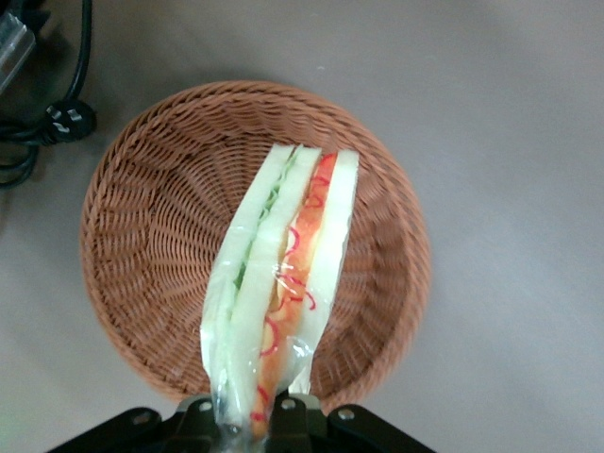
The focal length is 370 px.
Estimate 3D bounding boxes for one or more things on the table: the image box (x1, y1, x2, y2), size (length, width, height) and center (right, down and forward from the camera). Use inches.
black power plug: [43, 99, 96, 143], [1.4, 1.4, 1.4], [-8.2, -3.8, 13.1] in

